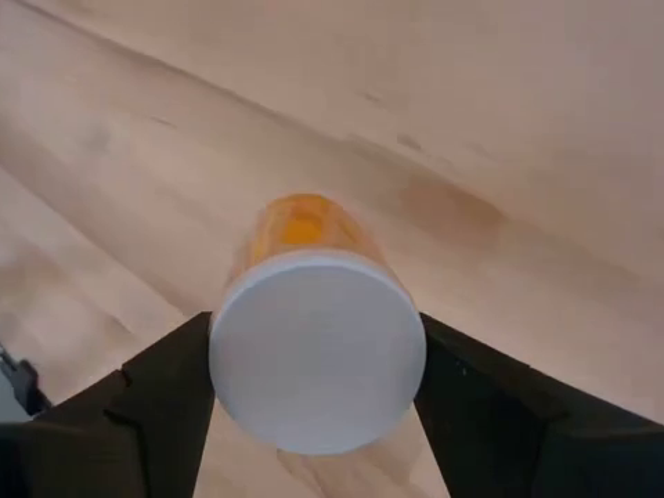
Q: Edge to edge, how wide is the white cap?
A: 0.043 m
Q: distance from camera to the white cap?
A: 0.088 m
